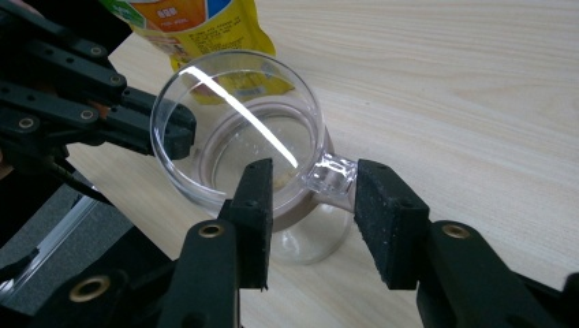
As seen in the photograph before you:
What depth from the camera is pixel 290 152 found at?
14.9cm

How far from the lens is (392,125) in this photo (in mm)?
251

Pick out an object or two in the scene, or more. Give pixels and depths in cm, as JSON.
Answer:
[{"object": "small handle", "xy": [331, 175], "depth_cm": 12.8}]

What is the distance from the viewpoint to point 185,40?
0.815 ft

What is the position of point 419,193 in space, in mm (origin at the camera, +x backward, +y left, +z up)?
(-216, -95, -22)

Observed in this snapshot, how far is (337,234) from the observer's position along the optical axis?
0.219 meters

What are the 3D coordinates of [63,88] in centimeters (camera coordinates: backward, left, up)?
(-16.0, 12.3, 4.1)

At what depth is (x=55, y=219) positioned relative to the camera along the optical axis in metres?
1.203

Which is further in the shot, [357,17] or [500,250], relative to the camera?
[357,17]

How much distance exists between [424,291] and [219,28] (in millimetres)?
230

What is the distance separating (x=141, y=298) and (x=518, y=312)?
0.070 m

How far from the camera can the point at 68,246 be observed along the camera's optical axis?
112.0cm

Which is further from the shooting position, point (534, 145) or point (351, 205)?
point (534, 145)

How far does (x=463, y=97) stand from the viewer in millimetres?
242

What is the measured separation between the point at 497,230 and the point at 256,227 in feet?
0.606

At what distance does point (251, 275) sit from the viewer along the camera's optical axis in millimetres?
76

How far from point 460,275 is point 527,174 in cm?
19.3
